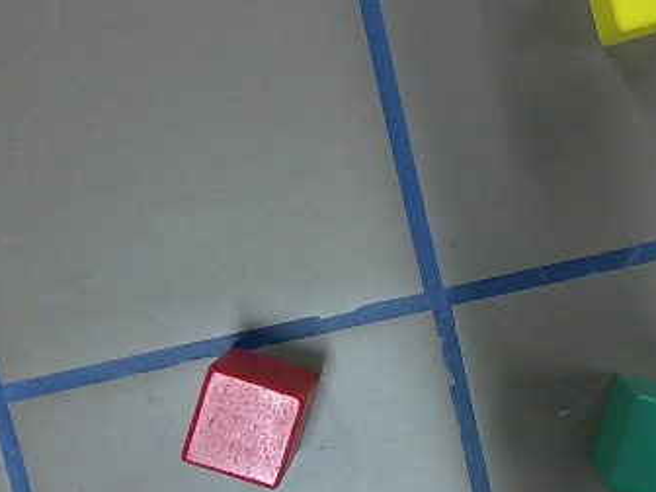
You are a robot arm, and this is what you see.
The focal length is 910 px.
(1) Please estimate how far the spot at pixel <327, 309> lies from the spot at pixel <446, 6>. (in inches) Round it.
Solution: 6 inches
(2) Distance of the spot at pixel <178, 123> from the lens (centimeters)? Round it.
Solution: 47 centimeters
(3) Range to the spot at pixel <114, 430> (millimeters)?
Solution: 491 millimeters
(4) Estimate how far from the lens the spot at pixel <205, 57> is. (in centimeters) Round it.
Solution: 47 centimeters
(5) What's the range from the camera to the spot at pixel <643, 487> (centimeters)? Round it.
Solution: 41 centimeters
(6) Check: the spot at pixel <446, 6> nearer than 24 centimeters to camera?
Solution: No
